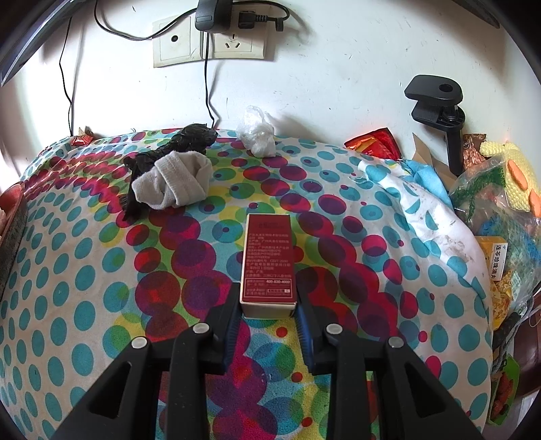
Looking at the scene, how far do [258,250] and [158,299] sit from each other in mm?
76

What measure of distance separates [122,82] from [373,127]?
1.377 feet

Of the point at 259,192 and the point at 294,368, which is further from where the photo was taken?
the point at 259,192

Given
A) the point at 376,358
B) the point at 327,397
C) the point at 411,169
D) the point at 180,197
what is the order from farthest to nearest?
the point at 411,169
the point at 180,197
the point at 327,397
the point at 376,358

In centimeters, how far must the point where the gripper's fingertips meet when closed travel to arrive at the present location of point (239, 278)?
2.2

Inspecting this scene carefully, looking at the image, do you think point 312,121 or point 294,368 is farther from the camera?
point 312,121

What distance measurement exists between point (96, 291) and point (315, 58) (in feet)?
1.13

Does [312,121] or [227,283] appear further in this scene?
[312,121]

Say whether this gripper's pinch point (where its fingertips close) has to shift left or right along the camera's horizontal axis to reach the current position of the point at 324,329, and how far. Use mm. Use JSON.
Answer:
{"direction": "right", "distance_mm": 23}

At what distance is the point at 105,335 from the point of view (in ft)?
0.32

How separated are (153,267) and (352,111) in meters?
0.31

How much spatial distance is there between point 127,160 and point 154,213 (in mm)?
59

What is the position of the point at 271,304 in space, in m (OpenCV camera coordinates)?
(0.002, 0.035, 0.099)

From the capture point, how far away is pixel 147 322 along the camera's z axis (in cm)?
10.9

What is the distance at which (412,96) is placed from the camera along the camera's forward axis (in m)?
0.17

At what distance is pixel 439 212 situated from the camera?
0.516 ft

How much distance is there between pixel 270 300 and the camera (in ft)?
0.33

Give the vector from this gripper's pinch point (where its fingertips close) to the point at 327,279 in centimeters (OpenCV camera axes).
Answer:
(4.2, -0.4, 1.1)

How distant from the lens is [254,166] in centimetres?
22.4

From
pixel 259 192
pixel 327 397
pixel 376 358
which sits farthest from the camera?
pixel 259 192

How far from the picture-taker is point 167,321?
0.369 feet

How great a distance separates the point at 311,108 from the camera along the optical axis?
0.25m

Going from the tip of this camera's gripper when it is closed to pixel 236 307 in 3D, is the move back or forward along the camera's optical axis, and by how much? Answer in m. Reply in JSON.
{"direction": "back", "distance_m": 0.034}

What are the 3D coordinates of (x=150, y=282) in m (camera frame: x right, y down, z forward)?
(-0.082, 0.035, 0.128)

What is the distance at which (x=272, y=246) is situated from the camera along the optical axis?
0.396ft

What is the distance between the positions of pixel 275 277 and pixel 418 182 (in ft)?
0.77

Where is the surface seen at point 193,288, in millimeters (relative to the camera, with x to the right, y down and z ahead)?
(-49, 36, 129)
